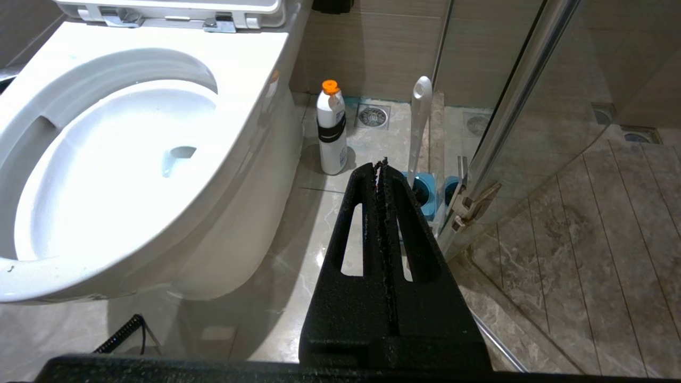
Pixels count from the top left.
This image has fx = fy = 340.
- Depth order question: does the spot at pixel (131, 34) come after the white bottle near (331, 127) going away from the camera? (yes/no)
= no
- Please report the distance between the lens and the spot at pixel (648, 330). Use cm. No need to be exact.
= 66
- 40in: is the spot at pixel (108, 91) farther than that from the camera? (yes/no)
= no
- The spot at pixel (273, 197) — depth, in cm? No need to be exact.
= 79
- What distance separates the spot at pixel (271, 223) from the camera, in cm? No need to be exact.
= 80
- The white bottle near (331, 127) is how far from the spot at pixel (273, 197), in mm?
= 210
